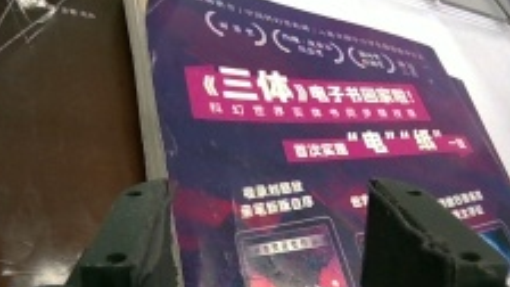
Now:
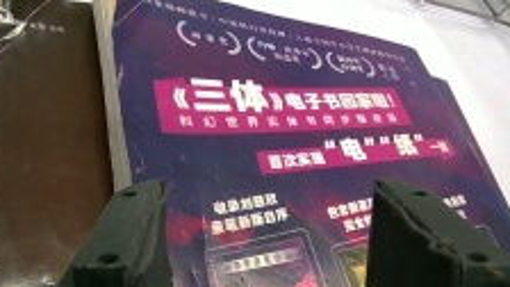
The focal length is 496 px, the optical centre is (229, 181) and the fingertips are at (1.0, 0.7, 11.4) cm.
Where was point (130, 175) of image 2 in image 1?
[164, 157]
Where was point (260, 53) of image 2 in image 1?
[285, 45]
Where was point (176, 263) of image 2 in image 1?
[208, 245]
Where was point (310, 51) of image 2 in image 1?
[333, 45]
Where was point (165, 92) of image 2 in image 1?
[195, 79]
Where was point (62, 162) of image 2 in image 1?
[94, 144]
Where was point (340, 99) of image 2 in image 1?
[361, 92]
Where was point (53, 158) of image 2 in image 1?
[85, 139]
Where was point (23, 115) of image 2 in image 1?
[57, 96]
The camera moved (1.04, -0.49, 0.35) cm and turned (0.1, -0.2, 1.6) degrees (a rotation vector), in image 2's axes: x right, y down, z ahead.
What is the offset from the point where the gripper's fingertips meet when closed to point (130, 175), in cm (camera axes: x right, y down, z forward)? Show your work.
Same point in image 1: (164, 157)
Lens distortion: small
Corrected for the turn = (164, 157) rotated by (-0.1, 0.2, -1.6) degrees = (165, 160)
Parallax in x = 165 − 130 = 35 px
Pixels from centre = 165 − 229 = -64 px
Depth = (focal length × move right − pixels from centre × move ahead) ÷ parallax = (496 × 1.04 − (-64) × 0.35) ÷ 35 = (515.84 − (-22.4)) ÷ 35 = 538.24 ÷ 35 = 15.4 cm
Right of the camera = (x − centre x) × depth ÷ focal length = (130 − 229) × 15.4 ÷ 496 = -3.1 cm
Down from the camera = (y − centre y) × depth ÷ focal length = (175 − 181) × 15.4 ÷ 496 = -0.2 cm
Offset = (right, down, depth) − fingertips = (-3.1, -0.2, 15.4) − (1.0, 0.7, 11.4) = (-4.1, -0.9, 4.0) cm
Would the fingertips close on that exact spot? no
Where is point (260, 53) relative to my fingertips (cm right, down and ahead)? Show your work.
Same point in image 1: (285, 45)
Lens distortion: small
Corrected for the turn = (285, 45) rotated by (-0.1, 0.2, -1.6) degrees = (283, 44)
Parallax in x = 283 − 260 = 23 px
Pixels from centre = 283 − 229 = 54 px
Depth = (focal length × move right − pixels from centre × move ahead) ÷ parallax = (496 × 1.04 − 54 × 0.35) ÷ 23 = (515.84 − 18.9) ÷ 23 = 496.94 ÷ 23 = 21.6 cm
Right of the camera = (x − centre x) × depth ÷ focal length = (260 − 229) × 21.6 ÷ 496 = 1.4 cm
Down from the camera = (y − centre y) × depth ÷ focal length = (53 − 181) × 21.6 ÷ 496 = -5.6 cm
Offset = (right, down, depth) − fingertips = (1.4, -5.6, 21.6) − (1.0, 0.7, 11.4) = (0.4, -6.3, 10.2) cm
Would the fingertips close on that exact spot? no
